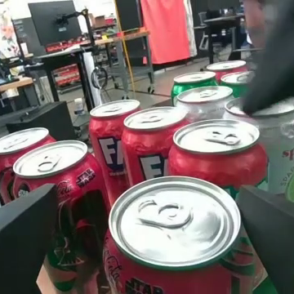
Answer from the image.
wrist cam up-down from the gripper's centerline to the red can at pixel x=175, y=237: 0.9cm down
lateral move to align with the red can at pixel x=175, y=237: 0.9cm to the right
